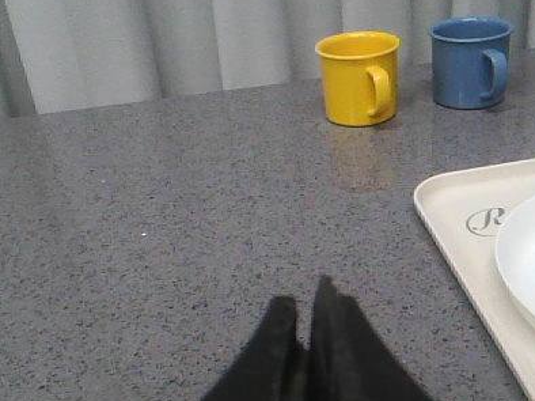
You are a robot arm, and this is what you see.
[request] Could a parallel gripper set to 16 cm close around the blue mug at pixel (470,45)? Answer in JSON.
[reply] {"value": true}
